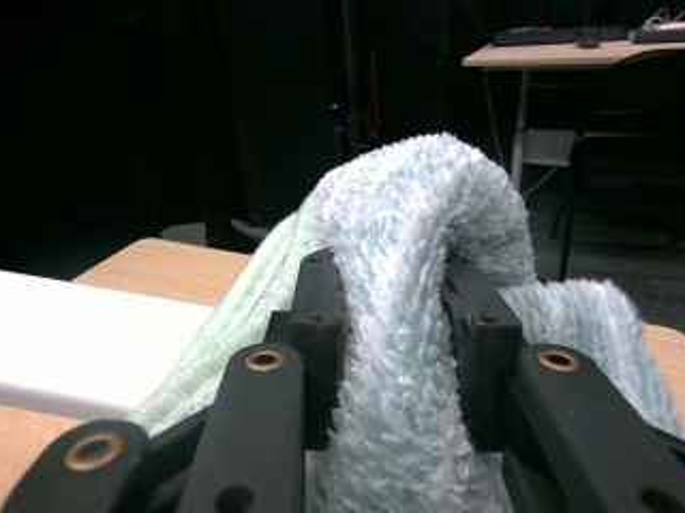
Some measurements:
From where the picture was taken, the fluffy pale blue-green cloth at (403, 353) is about 80 millimeters away.
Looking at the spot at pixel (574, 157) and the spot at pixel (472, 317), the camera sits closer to the spot at pixel (472, 317).
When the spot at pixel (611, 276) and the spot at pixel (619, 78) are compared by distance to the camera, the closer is the spot at pixel (619, 78).
